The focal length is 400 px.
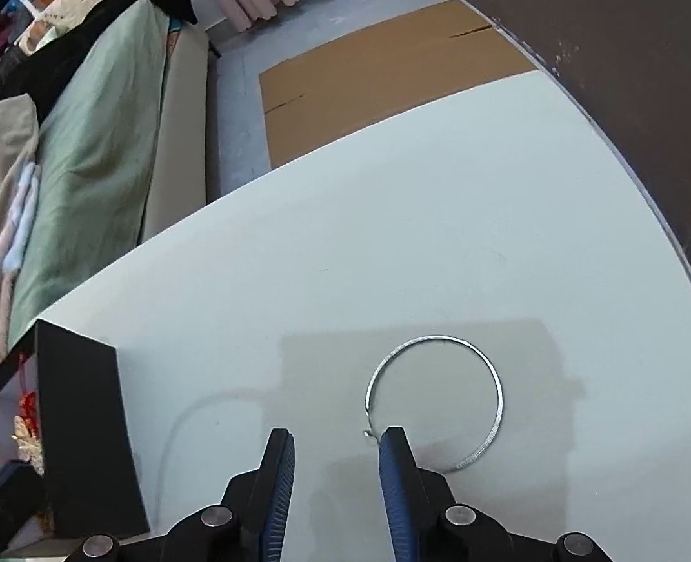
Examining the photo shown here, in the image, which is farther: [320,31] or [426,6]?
[320,31]

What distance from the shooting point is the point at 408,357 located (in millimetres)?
147

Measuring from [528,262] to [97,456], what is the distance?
21.7cm

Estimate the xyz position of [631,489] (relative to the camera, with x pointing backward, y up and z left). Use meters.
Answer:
(-0.094, -0.065, -0.098)

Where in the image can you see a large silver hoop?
[497,393]

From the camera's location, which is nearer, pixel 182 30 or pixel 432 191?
pixel 432 191

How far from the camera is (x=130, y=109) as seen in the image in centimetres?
60.6

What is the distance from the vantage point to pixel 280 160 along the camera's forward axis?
35.51 inches

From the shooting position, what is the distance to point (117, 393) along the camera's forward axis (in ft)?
0.64

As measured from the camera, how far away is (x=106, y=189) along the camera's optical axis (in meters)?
0.49

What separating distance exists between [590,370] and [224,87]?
135.9 centimetres

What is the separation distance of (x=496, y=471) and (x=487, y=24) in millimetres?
1140

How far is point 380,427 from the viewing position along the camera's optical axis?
0.458ft

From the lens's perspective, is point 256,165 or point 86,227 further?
point 256,165

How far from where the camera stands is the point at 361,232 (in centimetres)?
17.8

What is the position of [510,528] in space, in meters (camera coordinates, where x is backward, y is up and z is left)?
(-0.106, -0.081, -0.057)

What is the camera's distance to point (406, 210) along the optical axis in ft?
0.57

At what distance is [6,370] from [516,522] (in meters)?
0.29
